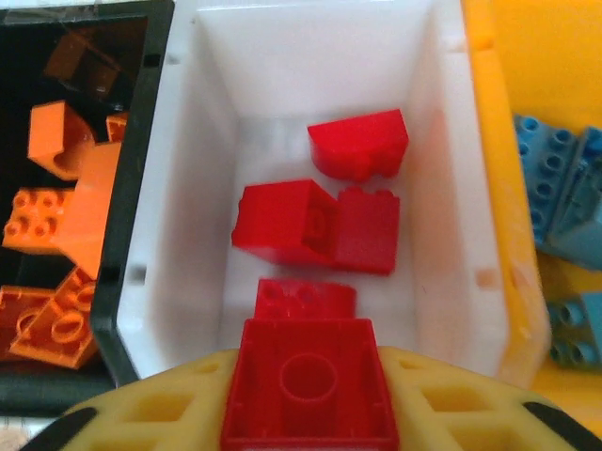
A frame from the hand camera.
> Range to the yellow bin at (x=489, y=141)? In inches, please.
4.9 inches
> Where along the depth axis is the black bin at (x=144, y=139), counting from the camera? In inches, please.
5.4 inches
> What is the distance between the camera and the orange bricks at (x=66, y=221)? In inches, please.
6.4 inches
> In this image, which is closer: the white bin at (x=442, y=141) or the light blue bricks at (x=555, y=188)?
the white bin
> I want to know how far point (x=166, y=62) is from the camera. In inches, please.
5.9 inches
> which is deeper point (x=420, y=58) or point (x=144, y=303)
point (x=420, y=58)
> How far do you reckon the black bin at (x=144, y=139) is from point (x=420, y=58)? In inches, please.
4.9 inches
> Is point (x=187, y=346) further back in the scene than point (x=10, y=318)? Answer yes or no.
no
